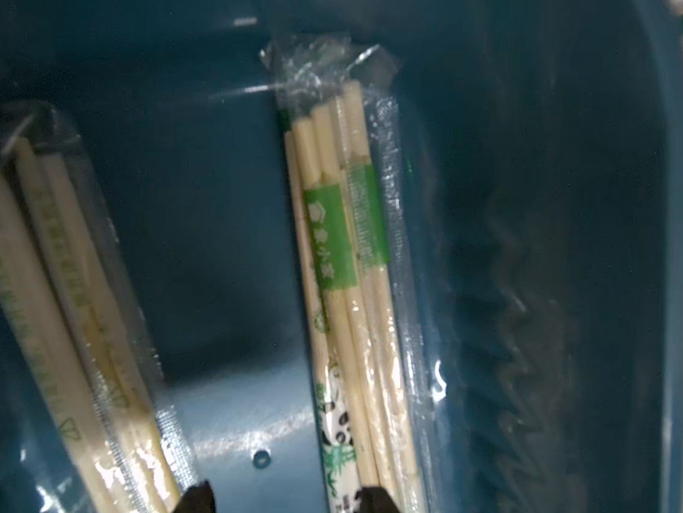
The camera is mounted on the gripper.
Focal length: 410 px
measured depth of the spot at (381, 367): 5.2 in
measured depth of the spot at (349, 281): 4.7 in
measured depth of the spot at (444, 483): 5.9 in
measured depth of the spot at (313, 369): 5.0 in
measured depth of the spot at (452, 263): 5.3 in
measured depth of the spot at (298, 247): 4.8 in
